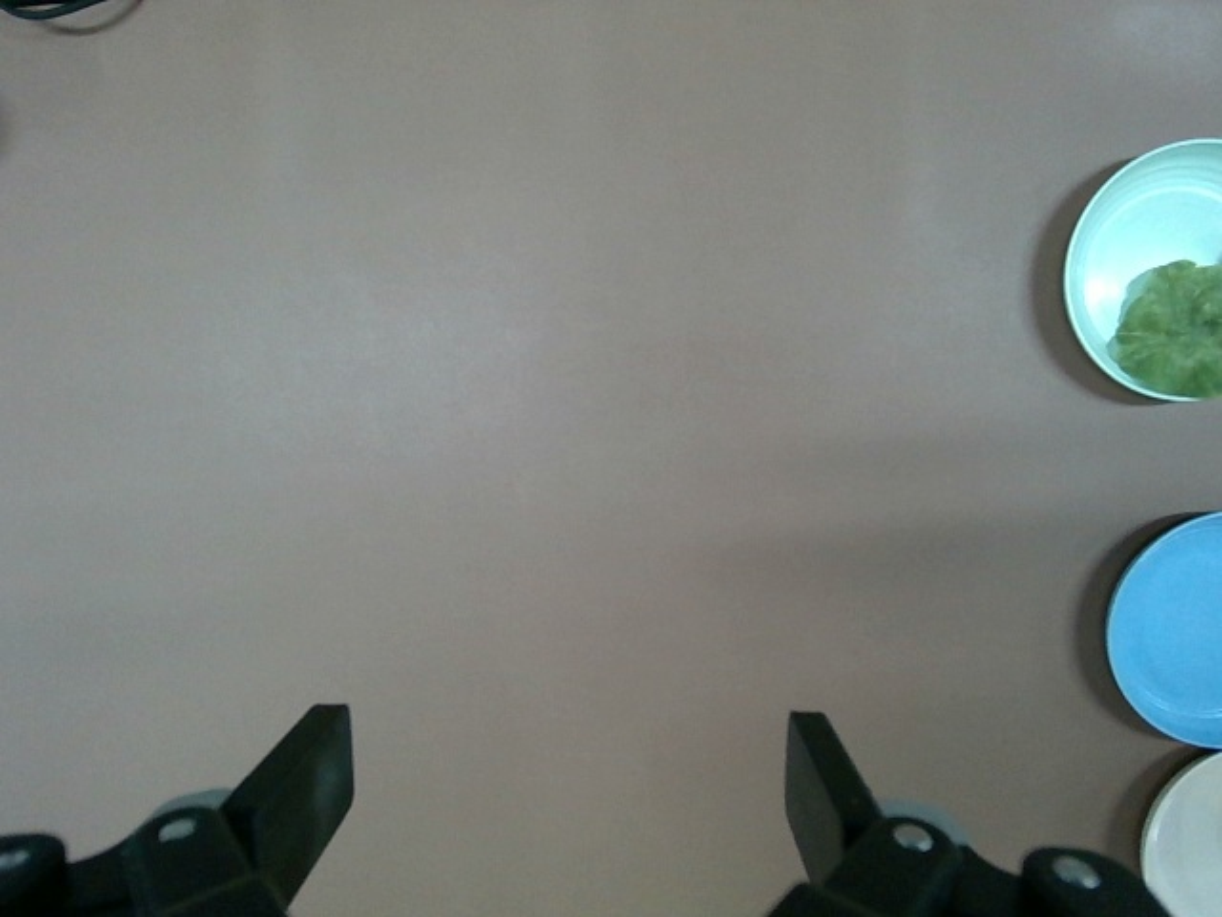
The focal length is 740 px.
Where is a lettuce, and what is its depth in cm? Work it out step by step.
Position in the image: (1173, 327)
Edges: (1164, 266), (1164, 392)
Span in the image = 392 − 266 = 126 px
Real span ≈ 10.1 cm
Distance = focal length × real span ÷ span in the image = 740 × 10.1 ÷ 126 = 59.3 cm
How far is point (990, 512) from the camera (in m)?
0.615
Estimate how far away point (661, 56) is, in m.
0.590
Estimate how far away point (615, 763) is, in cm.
64.0
